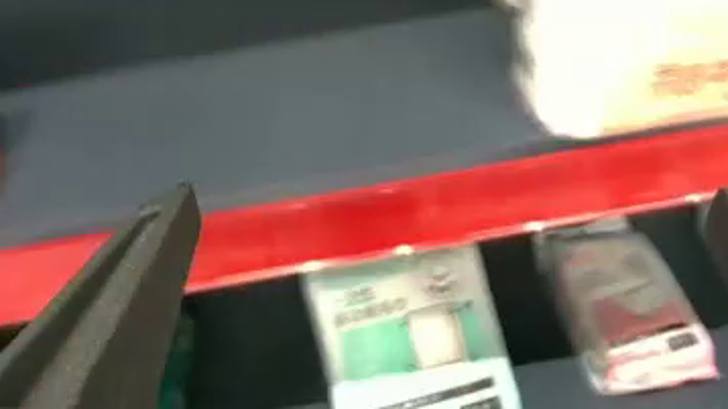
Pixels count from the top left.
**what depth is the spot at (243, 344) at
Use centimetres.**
From where the picture was taken, the spot at (243, 344) is about 71.1 centimetres away.

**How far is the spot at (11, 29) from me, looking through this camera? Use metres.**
Seen from the camera, the spot at (11, 29) lies at a depth of 0.475 metres.

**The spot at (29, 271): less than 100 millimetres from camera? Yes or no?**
no

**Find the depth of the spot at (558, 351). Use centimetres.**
From the lens, the spot at (558, 351) is about 67.4 centimetres away.

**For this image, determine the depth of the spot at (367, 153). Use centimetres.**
The depth of the spot at (367, 153) is 34.4 centimetres.

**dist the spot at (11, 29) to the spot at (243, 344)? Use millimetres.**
distance from the spot at (11, 29) to the spot at (243, 344) is roughly 375 millimetres

